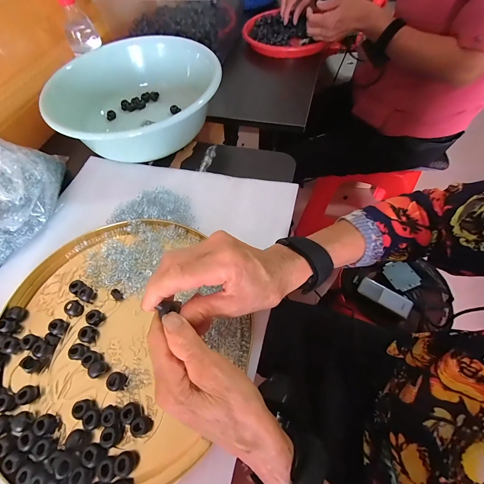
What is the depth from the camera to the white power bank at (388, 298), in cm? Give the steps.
Opposite edges: (360, 282), (410, 311)
Real size parallel to the image plane ≈ 14.9 cm
Apparent size = sqrt((410 - 360)^2 + (311 - 282)^2) = 58 px
Focal length ≈ 260 px
Depth = focal length * real size / apparent size = 260 * 14.9 / 58 = 66.8 cm
